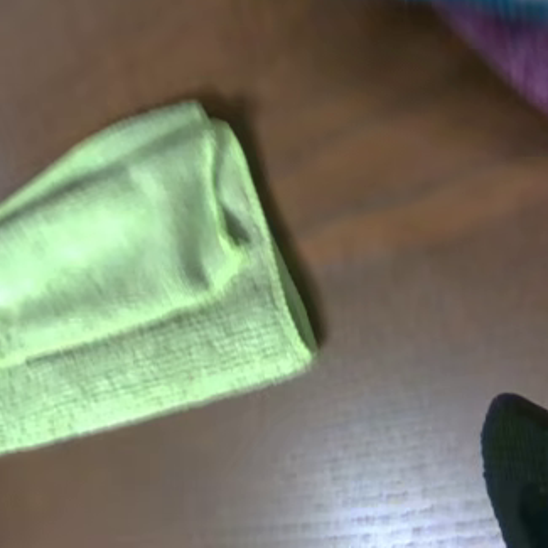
How should the gripper move sideways to get away from the green cloth at pixel 102,311: to the left or to the right?
right
Does a forward translation of 6 cm leave the gripper's fingertips short of the point level with the green cloth at pixel 102,311? Write 1 for yes and 0 for no.
1
